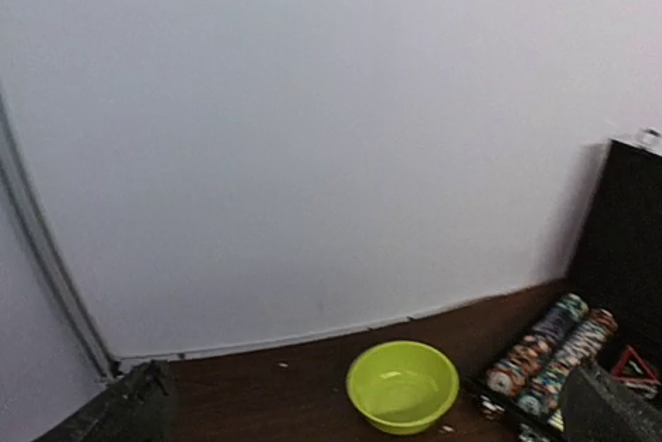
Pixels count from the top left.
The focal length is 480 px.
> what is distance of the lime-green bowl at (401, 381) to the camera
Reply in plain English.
49.1 cm or so.
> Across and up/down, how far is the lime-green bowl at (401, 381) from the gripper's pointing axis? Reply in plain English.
Shift 3.7 cm to the right and 35.4 cm down.
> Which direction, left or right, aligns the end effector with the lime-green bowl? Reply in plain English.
Right, as far as I can tell.
